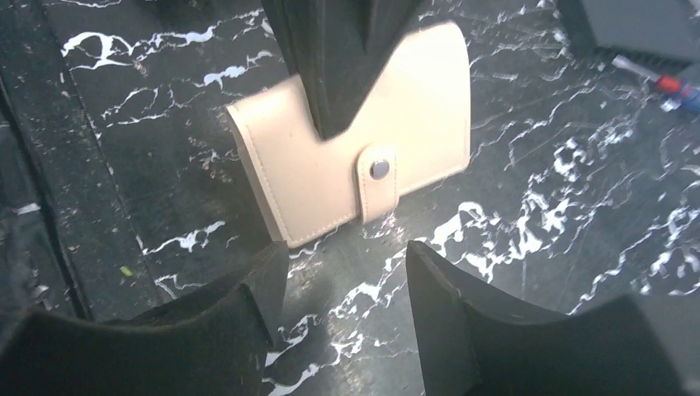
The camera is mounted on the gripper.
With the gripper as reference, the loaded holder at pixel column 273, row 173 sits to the left.
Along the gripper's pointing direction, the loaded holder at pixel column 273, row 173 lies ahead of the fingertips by 18 millimeters.
